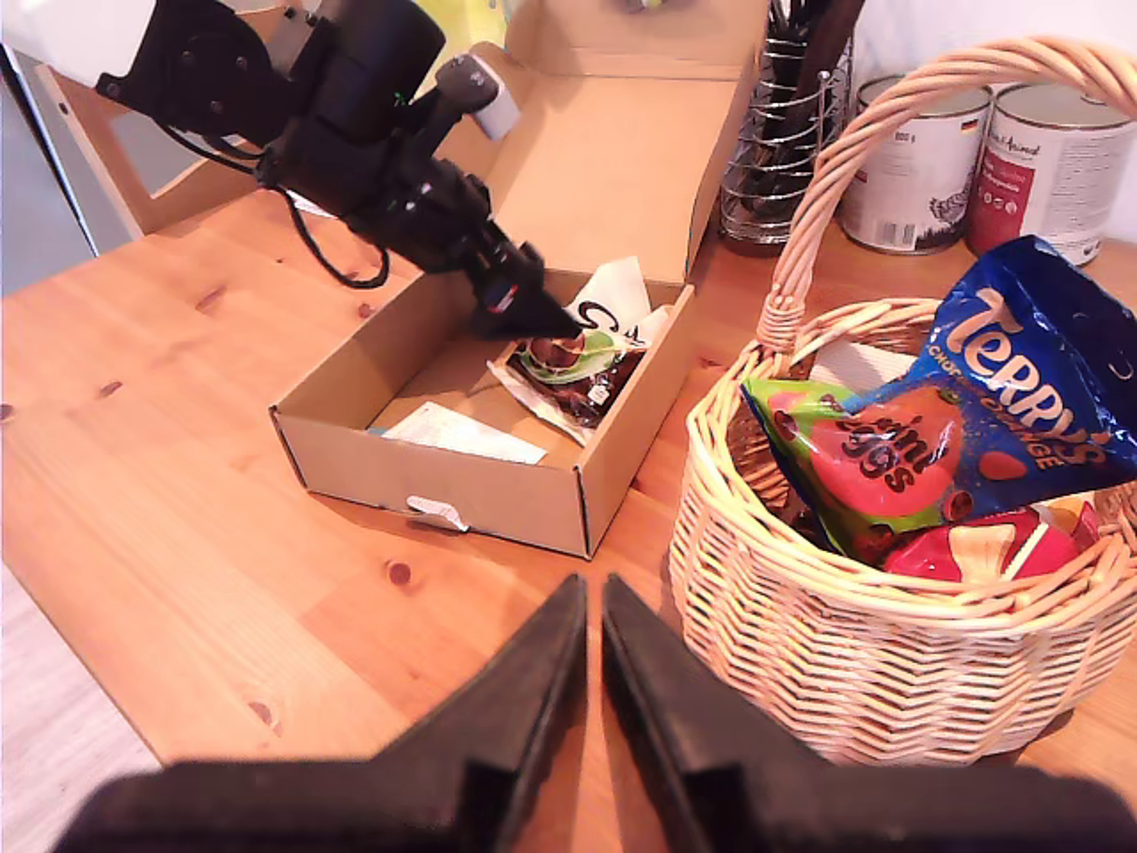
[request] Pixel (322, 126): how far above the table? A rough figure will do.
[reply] Its height is 21 cm.
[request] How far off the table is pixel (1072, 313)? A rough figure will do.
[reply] Its height is 19 cm.
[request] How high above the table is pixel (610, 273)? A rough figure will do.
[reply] Its height is 7 cm.
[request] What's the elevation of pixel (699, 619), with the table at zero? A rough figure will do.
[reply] It's 7 cm up.
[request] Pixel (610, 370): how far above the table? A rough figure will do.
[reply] It's 4 cm up.
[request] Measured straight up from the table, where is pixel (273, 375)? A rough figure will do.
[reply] Its height is 0 cm.
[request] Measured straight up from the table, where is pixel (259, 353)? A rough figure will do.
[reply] It's 0 cm up.
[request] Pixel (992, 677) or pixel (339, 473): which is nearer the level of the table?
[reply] It's pixel (339, 473).
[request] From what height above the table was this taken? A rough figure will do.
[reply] The camera is at 34 cm.
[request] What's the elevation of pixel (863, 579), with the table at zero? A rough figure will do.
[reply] Its height is 12 cm.
